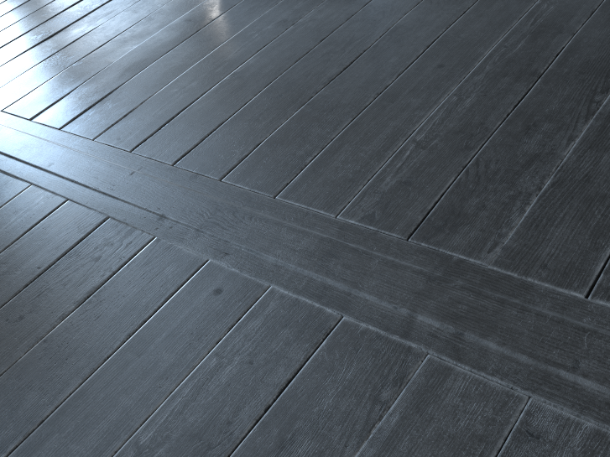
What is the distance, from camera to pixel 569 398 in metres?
1.10

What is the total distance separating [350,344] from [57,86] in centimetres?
158

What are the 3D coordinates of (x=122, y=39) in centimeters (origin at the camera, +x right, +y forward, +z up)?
(-65, 257, 67)

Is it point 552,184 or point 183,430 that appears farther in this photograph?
point 552,184

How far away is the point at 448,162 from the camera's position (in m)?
1.57

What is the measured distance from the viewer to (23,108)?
2336mm

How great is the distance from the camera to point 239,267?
149 centimetres

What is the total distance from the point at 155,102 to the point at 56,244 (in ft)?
1.95

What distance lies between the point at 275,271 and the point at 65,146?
0.92 m

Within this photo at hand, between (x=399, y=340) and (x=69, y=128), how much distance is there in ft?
4.34

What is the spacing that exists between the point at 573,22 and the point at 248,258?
1.07 m

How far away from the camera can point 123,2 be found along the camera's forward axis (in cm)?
288

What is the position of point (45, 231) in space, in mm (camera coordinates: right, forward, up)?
(-617, 1766, -5)

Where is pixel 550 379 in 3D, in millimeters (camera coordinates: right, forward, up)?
(359, 1125, -218)

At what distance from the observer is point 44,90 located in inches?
94.7

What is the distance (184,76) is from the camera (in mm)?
2212

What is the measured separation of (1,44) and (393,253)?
2.15 meters

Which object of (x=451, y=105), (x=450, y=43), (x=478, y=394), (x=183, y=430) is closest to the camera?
(x=478, y=394)

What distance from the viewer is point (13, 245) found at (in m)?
1.76

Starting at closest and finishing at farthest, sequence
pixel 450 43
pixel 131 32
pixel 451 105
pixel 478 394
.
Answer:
pixel 478 394
pixel 451 105
pixel 450 43
pixel 131 32

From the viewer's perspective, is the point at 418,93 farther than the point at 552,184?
Yes

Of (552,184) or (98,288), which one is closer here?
(552,184)

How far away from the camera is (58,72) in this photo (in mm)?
2491
